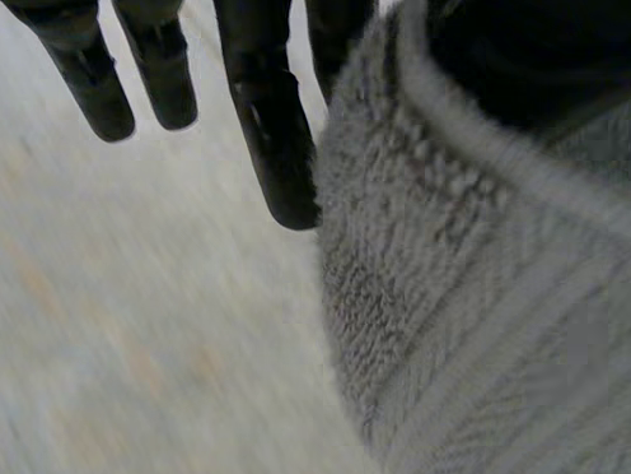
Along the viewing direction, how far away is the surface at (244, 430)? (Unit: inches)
around 21.5 in
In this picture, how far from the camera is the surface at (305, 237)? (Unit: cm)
around 61.7 cm
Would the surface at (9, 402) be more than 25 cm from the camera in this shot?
yes
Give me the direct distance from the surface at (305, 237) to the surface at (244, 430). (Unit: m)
around 0.235 m
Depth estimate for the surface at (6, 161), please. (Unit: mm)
around 594 mm
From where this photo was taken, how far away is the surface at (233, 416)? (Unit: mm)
around 548 mm
